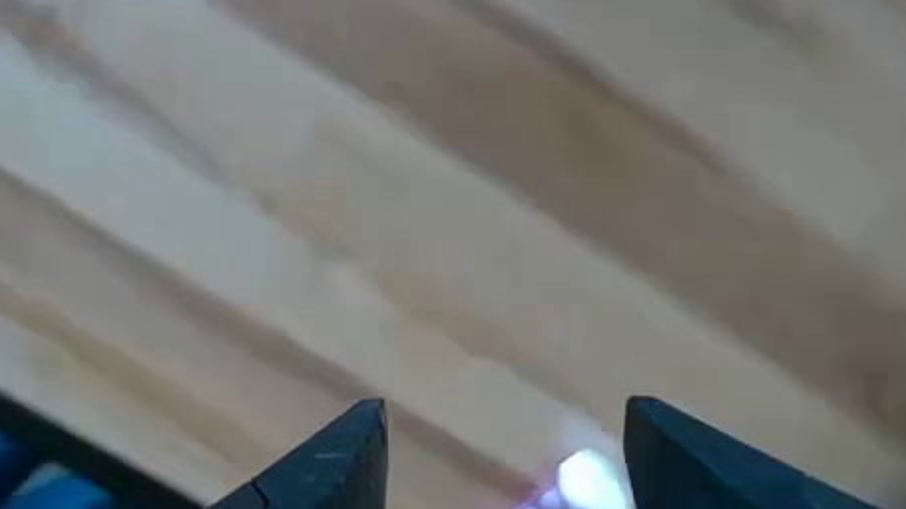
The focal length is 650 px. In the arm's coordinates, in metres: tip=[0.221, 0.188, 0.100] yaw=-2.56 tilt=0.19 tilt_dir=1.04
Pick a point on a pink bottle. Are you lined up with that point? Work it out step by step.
Pink bottle: pixel (582, 504)
Spot straight below the gripper: (546, 225)
Error right in the picture: about 0.020 m
Error up in the picture: about -0.104 m
Picture right, in the arm's axes = (cos(yaw), sin(yaw)) = (cos(-2.56), sin(-2.56)) = (-0.836, -0.549)
Picture up, in the arm's axes = (-sin(yaw), cos(yaw)) = (0.549, -0.836)
Move = error right * picture right + error up * picture up = 0.020 * (-0.836, -0.549) + (-0.104) * (0.549, -0.836) = (-0.074, 0.076) m
Goal = tip + move = (0.221, 0.188) + (-0.074, 0.076) = (0.147, 0.264) m
Length of the move = sqrt((-0.074)^2 + 0.076^2) = 0.106 m
Lined up (within 0.02 m)? 0.106 >= 0.02, so no
